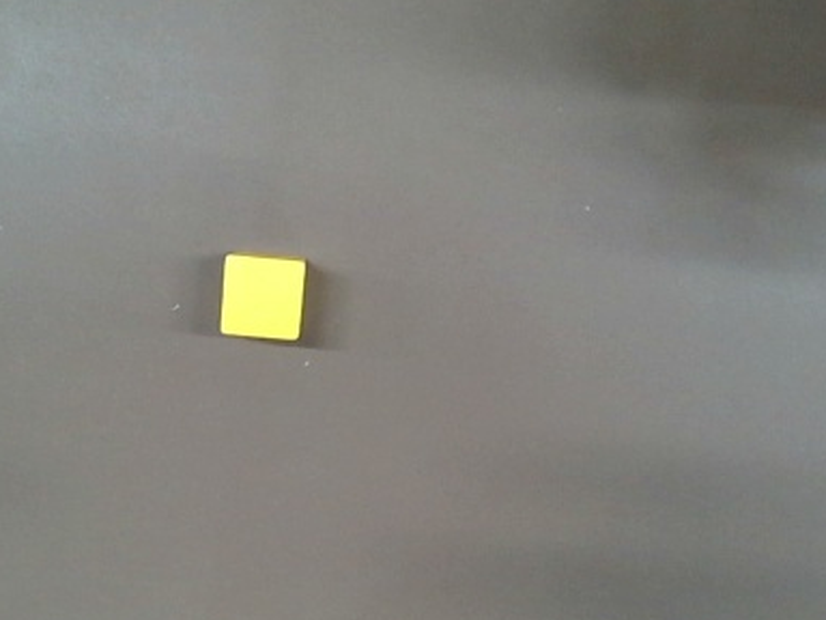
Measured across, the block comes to 0.050m.
